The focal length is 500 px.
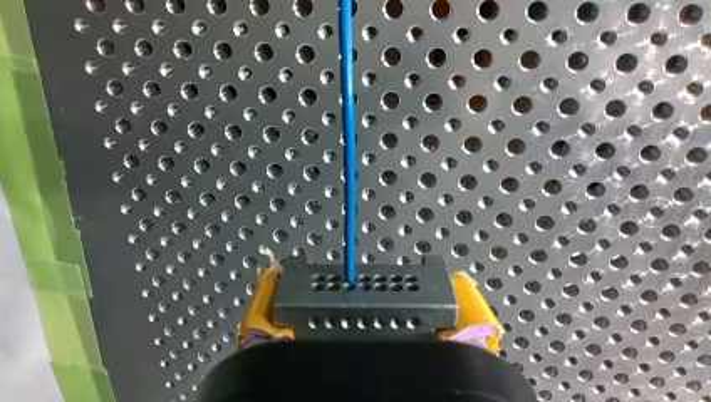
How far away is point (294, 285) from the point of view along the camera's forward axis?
117 mm

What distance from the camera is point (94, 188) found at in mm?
289

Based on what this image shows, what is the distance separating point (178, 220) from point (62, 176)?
69 millimetres

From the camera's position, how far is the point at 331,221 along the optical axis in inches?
11.04

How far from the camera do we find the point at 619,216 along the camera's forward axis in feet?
0.823

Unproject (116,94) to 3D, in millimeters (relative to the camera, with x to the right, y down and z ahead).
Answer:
(-123, -62, 260)

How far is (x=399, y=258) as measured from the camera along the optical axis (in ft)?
0.929

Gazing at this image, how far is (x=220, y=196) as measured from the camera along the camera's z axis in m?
0.279

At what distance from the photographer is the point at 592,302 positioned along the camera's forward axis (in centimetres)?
27.7

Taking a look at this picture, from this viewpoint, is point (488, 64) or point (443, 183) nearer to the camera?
point (488, 64)

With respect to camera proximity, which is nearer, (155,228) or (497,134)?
(497,134)

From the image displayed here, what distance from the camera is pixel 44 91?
0.264 meters

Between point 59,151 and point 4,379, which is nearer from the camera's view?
point 59,151

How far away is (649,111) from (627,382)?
0.546 ft

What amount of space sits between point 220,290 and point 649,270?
242mm

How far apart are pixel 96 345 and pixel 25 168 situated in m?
0.134

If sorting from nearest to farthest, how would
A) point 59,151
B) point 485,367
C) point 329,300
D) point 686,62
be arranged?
1. point 485,367
2. point 329,300
3. point 686,62
4. point 59,151

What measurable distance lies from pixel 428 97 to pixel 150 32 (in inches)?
5.35

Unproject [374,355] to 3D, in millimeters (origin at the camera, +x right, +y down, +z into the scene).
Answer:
(3, 22, 81)

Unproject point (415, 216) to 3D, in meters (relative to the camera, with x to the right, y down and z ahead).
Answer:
(0.030, 0.001, 0.267)

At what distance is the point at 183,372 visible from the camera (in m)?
0.354

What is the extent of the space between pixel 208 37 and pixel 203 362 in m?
0.216

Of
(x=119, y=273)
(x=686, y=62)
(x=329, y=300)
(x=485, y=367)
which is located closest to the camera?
(x=485, y=367)
